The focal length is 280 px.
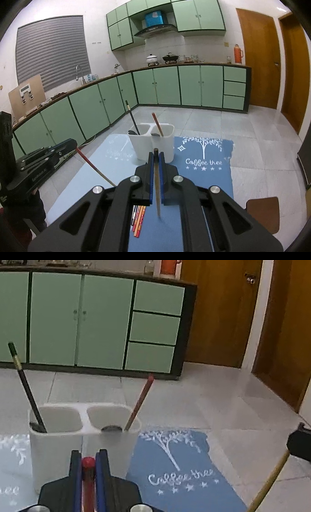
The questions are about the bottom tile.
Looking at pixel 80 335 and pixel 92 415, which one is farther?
pixel 80 335

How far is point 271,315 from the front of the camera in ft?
8.653

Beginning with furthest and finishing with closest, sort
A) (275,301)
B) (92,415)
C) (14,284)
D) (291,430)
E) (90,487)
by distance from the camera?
1. (275,301)
2. (291,430)
3. (14,284)
4. (92,415)
5. (90,487)

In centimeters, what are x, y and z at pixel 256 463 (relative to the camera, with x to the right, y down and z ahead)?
(57.8, 41.7, 143.5)

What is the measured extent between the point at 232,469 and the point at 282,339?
5.855 ft

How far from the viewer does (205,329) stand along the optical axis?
107.16 inches

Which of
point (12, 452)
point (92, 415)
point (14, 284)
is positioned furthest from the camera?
point (14, 284)

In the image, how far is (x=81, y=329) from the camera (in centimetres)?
191.4

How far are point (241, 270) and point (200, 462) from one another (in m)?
2.526

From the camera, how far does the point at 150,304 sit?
194.7 cm

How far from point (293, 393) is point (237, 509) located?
230.7 centimetres

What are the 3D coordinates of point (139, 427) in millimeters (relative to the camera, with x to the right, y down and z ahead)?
(-21, 56, 376)

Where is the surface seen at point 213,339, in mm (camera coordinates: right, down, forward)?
(605, -469, 2785)

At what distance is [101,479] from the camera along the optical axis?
0.326 feet

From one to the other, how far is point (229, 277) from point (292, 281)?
2.188 feet

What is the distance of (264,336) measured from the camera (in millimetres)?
2719

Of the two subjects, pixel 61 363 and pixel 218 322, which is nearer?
pixel 61 363

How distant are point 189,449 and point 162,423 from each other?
107.2 centimetres

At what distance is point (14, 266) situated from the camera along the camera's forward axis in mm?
1655

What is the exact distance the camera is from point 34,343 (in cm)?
187.5

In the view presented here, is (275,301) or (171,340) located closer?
(171,340)

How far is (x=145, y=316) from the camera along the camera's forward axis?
77.76 inches

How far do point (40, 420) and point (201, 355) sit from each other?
8.508ft
